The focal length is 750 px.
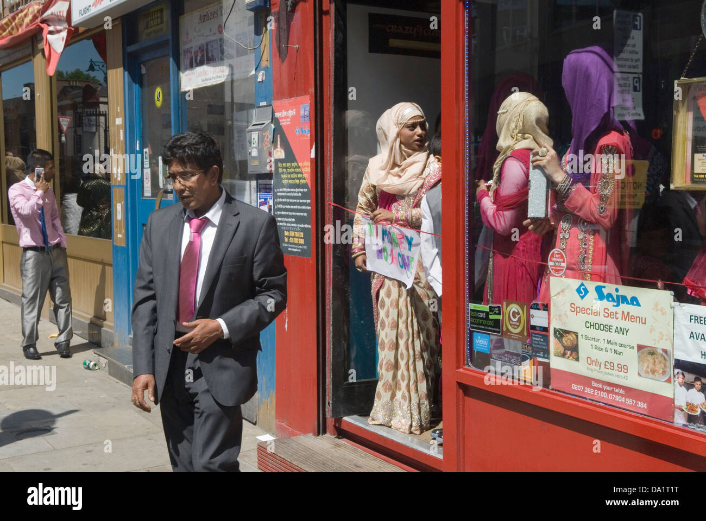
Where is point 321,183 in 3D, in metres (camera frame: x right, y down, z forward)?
(-0.20, -0.49, 4.76)

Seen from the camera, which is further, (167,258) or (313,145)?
(313,145)

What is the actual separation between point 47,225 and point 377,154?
4.50 metres

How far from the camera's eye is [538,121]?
11.0 ft

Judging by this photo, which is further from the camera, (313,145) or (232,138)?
(232,138)

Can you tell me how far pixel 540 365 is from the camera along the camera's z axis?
3.33 meters

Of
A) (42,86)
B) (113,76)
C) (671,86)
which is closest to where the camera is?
(671,86)

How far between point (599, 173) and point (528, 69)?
2.08 feet

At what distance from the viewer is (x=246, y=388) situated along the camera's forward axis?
316cm

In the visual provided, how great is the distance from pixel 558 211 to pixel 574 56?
658 millimetres

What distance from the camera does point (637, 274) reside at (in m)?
2.93

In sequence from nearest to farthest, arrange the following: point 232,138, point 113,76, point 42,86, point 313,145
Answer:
point 313,145
point 232,138
point 113,76
point 42,86

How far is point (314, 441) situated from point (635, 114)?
2.80m

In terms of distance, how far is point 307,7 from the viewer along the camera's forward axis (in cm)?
472

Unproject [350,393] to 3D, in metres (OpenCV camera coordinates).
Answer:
(-0.02, 0.85, 4.82)

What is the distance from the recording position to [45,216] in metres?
7.88

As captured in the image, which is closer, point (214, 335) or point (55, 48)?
point (214, 335)

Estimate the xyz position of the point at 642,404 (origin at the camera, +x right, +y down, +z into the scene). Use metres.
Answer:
(1.11, 0.55, 2.88)

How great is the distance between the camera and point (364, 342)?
16.3 feet

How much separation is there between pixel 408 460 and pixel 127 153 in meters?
4.76

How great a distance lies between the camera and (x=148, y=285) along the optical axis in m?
3.29

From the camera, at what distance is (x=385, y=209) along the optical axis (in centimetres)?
462
